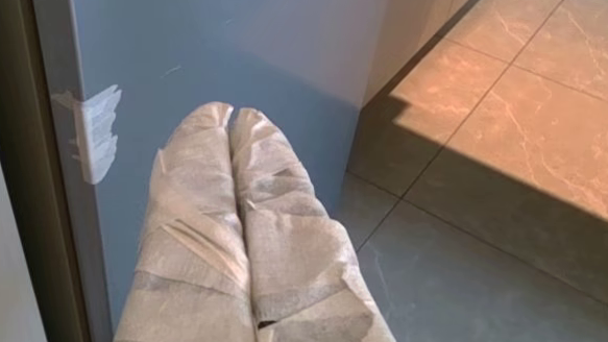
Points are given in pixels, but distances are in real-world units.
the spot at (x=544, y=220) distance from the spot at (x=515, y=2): 78.9 cm
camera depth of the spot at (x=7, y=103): 57.2 cm
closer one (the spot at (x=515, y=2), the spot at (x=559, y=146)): the spot at (x=559, y=146)
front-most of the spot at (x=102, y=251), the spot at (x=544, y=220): the spot at (x=102, y=251)
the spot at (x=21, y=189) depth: 65.3 cm
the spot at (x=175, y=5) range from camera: 56.9 cm
